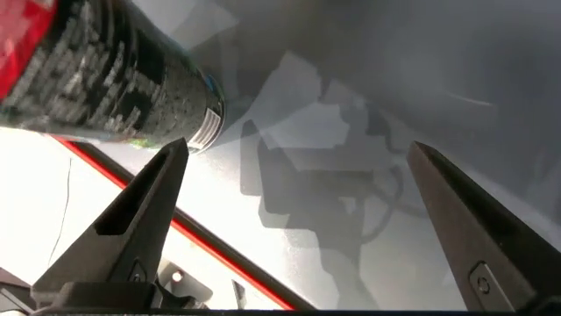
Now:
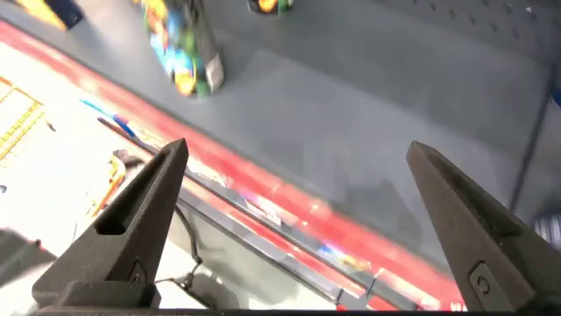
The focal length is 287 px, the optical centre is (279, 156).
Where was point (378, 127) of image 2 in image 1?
hidden
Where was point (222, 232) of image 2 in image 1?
hidden
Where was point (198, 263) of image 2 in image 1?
hidden
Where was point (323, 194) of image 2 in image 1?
out of view
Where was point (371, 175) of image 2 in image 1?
[438, 301]
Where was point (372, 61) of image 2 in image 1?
[468, 85]
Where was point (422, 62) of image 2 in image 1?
[553, 94]
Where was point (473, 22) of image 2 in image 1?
out of view
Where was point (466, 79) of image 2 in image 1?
out of view
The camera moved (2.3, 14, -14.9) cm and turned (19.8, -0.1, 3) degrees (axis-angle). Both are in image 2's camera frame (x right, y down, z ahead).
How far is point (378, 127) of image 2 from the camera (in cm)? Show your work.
In image 1: hidden, so can't triangulate
Depth ≈ 33.0 cm
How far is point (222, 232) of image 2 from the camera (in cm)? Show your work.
In image 1: hidden, so can't triangulate
Depth ≈ 122.5 cm
